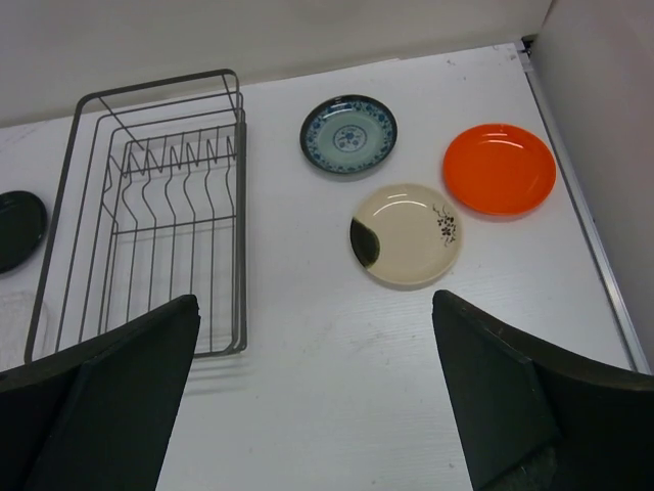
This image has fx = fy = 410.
Suppose someone pokes the orange plate near [498, 168] so it slides left in the picture; does it go toward the centre or away from the centre of the frame? Return JSON. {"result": "toward the centre"}
Which side should I shove the black plate near [24, 215] from, left or right, so it slides out of the frame across the more distant side edge? Return JSON. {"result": "left"}
